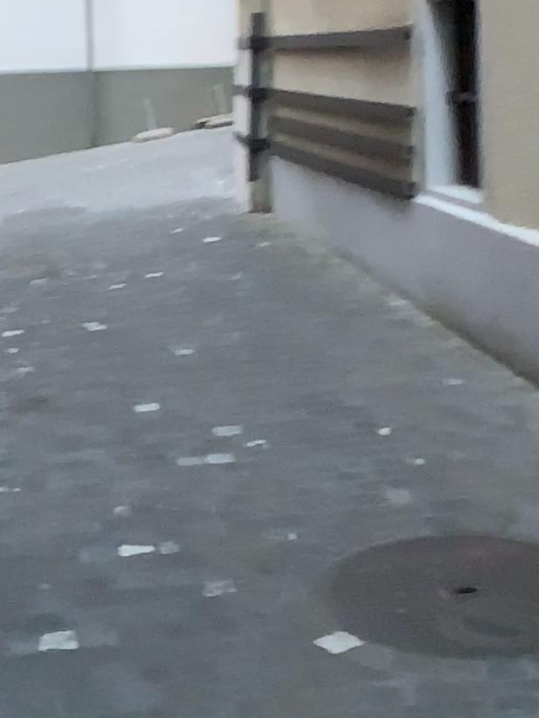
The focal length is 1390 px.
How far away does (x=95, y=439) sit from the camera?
4821 mm

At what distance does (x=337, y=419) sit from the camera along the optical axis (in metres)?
4.92

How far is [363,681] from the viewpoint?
3.11m

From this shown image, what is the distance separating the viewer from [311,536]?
389cm

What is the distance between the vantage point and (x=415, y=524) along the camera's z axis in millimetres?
3957

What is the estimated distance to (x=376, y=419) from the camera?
16.1 ft

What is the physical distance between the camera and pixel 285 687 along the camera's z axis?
122 inches

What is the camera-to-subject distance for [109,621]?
11.2 ft
